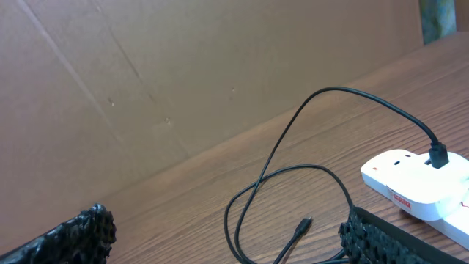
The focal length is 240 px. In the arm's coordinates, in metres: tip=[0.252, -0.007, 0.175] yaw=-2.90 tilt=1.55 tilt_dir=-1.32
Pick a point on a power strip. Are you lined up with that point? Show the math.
Power strip: at (427, 190)
Going straight down, the gripper lands: below the picture
Gap right in the picture ≈ 0.130 m
Gap up in the picture ≈ 0.105 m
Picture right, in the arm's axes = (cos(yaw), sin(yaw)) = (cos(-2.90), sin(-2.90)) = (-0.971, -0.239)
Picture up, in the arm's axes = (-sin(yaw), cos(yaw)) = (0.239, -0.971)
Move = gap right · picture right + gap up · picture up = 0.130 · (-0.971, -0.239) + 0.105 · (0.239, -0.971) = (-0.101, -0.133) m
Target = tip + move = (0.252, -0.007) + (-0.101, -0.133) = (0.151, -0.140) m
Distance to move = √((-0.101)² + (-0.133)²) = 0.167 m
Lined up (within 0.02 m)? 0.167 ≥ 0.02, so no
